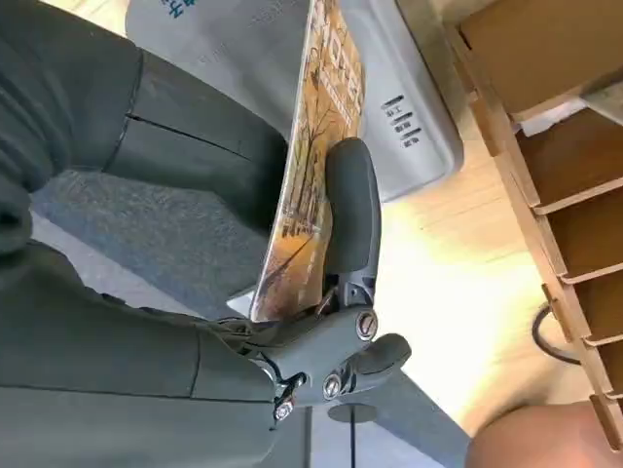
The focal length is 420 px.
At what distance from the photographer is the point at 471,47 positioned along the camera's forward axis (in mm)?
147

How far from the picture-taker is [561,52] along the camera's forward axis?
0.390ft

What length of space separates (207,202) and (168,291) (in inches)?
19.27

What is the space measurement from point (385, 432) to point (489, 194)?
2.666m

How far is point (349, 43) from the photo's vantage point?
0.134 m

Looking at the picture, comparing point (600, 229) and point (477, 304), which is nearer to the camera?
point (600, 229)

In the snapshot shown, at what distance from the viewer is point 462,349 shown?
34.4cm

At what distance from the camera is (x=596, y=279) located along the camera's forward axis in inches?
5.76

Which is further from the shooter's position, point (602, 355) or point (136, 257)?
point (136, 257)

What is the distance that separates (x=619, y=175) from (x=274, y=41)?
0.381 feet

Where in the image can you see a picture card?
(313, 166)

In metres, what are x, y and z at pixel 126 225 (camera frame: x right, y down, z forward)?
(-0.570, -0.025, 1.309)

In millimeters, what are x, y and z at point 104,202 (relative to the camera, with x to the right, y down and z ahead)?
(-603, -92, 1241)

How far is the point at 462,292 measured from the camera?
0.951 ft

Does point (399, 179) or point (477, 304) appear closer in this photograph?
point (399, 179)

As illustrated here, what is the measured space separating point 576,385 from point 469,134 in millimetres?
321

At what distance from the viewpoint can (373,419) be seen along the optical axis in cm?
240.0

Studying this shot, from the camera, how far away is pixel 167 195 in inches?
47.91
